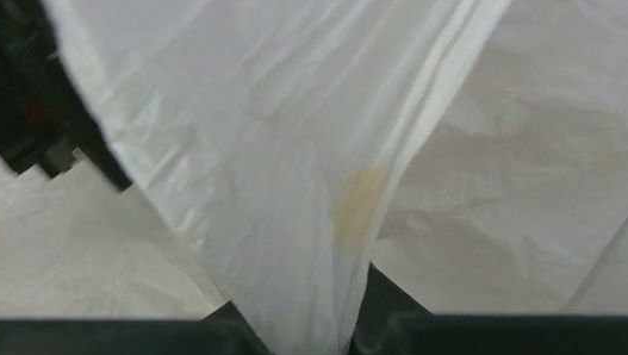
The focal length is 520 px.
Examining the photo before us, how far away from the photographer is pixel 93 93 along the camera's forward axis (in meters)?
0.125

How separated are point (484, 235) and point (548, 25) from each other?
8.1 cm

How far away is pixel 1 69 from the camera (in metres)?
0.124

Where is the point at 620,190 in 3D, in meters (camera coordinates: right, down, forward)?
(0.109, 0.004, 0.179)

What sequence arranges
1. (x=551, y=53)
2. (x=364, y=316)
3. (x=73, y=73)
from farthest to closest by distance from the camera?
(x=551, y=53), (x=73, y=73), (x=364, y=316)

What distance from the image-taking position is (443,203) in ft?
0.637

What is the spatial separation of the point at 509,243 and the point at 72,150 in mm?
149

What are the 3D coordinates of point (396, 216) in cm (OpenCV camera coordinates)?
(3.2, 1.5, 20.0)

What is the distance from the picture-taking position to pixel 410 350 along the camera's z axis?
0.104 feet

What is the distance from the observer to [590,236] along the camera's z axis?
0.593 ft

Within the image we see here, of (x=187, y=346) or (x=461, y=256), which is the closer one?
(x=187, y=346)

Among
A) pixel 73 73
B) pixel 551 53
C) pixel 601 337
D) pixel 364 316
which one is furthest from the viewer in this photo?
pixel 551 53

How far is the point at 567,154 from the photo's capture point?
18.3cm

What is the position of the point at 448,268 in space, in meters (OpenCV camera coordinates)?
(0.052, 0.035, 0.199)

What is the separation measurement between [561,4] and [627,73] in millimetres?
34

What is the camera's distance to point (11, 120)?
0.132 meters

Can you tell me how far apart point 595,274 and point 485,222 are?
0.042 metres

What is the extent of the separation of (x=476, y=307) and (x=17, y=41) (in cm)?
17.0

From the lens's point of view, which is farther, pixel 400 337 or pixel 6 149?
pixel 6 149

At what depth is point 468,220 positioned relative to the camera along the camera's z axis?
0.632 ft

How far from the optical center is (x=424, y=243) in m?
0.201

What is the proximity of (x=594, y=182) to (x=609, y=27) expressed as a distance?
56 mm
